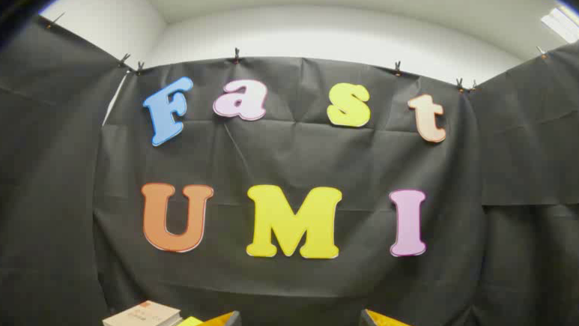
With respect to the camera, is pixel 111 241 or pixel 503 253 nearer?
pixel 503 253

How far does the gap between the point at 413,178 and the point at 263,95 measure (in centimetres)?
64.7

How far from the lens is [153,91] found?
90.6 centimetres

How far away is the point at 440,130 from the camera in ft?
2.734

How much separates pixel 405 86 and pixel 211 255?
1.079m

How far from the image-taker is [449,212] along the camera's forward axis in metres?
0.754

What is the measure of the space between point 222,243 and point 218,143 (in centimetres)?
40.5

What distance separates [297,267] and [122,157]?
2.853 ft

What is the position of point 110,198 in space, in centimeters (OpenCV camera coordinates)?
(-75.8, 11.7, 79.8)

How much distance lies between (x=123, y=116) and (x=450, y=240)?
147.6 centimetres

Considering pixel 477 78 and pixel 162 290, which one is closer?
pixel 162 290

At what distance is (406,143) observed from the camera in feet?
2.677

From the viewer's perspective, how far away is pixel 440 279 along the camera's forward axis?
26.85 inches

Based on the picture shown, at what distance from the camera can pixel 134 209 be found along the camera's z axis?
2.630ft

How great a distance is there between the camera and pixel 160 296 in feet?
2.331

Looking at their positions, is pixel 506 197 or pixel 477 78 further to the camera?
pixel 477 78

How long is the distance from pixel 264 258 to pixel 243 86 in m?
0.729

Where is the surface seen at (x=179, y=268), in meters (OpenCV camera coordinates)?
(-0.424, 0.424, 0.749)

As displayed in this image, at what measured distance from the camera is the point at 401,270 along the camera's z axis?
711mm

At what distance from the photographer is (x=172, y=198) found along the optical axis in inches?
31.85

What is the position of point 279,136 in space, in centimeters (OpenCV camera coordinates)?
(-3.4, -10.6, 83.7)
